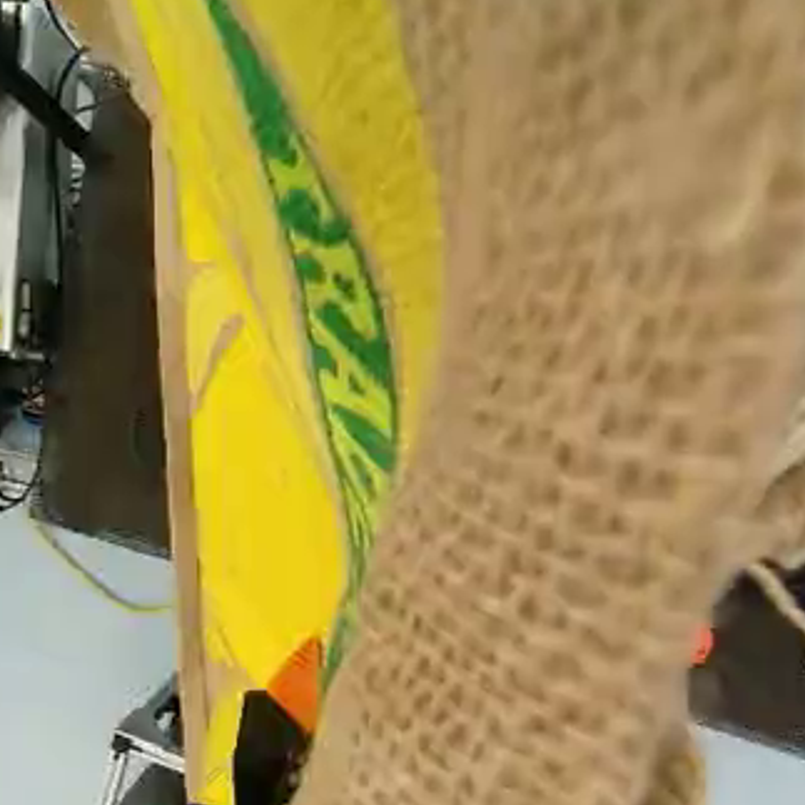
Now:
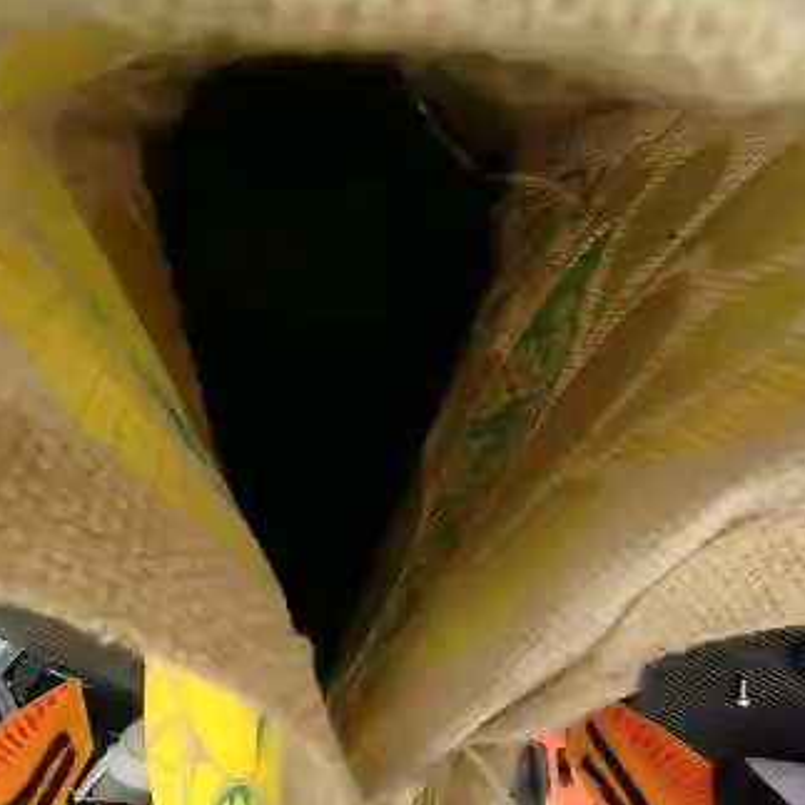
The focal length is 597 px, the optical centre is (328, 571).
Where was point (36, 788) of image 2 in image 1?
moved
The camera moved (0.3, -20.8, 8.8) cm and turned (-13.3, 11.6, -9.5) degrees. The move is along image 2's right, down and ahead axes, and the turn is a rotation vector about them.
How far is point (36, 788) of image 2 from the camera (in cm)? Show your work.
Same point in image 1: it moved, so can't triangulate
Depth by eye ≈ 14.5 cm
